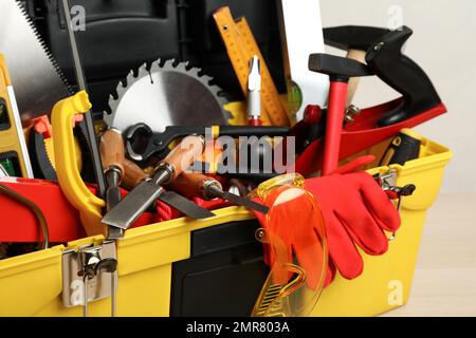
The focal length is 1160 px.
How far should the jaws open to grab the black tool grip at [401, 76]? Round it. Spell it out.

five centimetres

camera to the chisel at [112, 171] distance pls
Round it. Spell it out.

one hundred thirty-nine centimetres

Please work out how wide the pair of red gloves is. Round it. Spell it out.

thirteen centimetres

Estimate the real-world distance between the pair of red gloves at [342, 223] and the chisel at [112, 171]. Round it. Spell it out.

thirty centimetres

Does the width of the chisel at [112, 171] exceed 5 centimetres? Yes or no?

no

